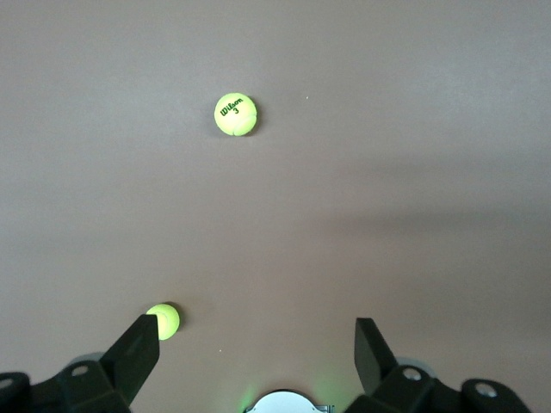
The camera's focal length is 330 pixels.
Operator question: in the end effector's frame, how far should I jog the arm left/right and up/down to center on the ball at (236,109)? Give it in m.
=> Left by 0.057 m, up by 0.189 m
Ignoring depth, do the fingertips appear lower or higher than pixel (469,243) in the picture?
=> Lower
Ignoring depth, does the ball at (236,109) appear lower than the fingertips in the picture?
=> No
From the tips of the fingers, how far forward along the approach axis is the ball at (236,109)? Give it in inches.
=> 15.1 in
